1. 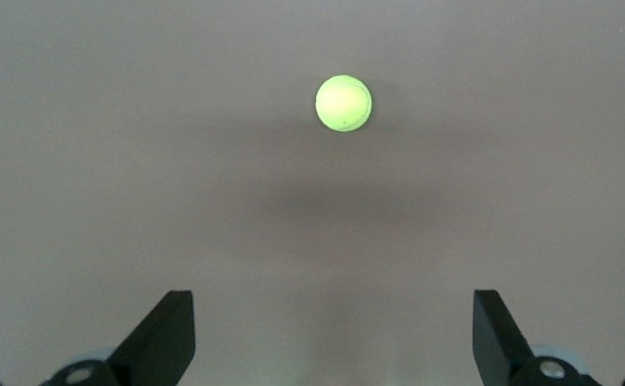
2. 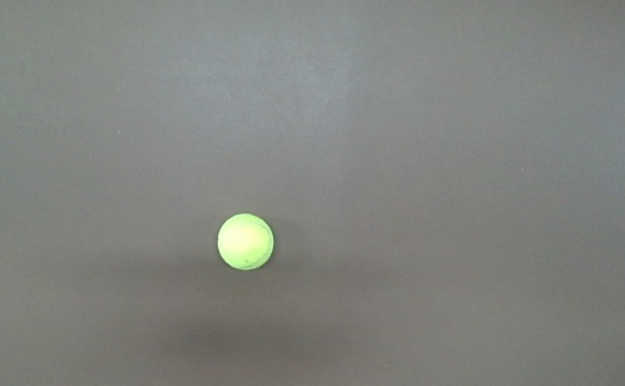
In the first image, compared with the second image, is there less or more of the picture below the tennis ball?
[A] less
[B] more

[B]

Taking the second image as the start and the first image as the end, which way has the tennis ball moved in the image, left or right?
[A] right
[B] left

[A]

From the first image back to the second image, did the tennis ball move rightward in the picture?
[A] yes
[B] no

[B]

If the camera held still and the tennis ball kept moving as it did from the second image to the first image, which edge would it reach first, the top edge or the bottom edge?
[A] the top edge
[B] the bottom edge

[A]

